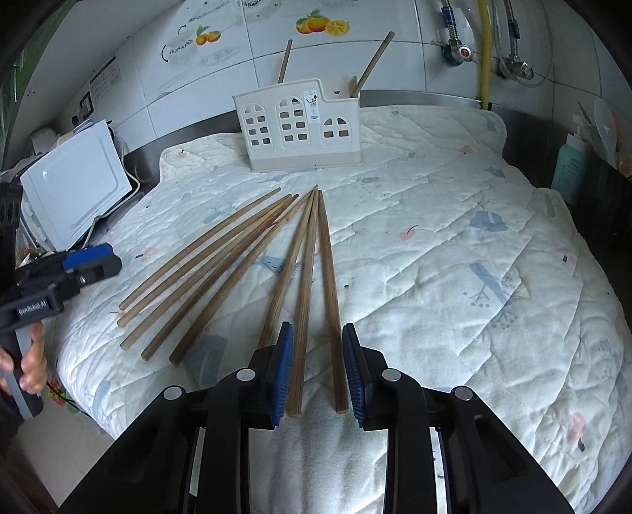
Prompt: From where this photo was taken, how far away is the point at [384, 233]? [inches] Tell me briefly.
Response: Its depth is about 8.2 inches.

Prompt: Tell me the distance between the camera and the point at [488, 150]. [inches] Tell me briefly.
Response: Looks like 13.6 inches.

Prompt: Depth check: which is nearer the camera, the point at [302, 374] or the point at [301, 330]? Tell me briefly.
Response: The point at [302, 374] is in front.

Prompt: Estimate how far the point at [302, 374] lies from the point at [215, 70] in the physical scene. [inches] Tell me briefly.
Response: Roughly 22.7 inches in a straight line.

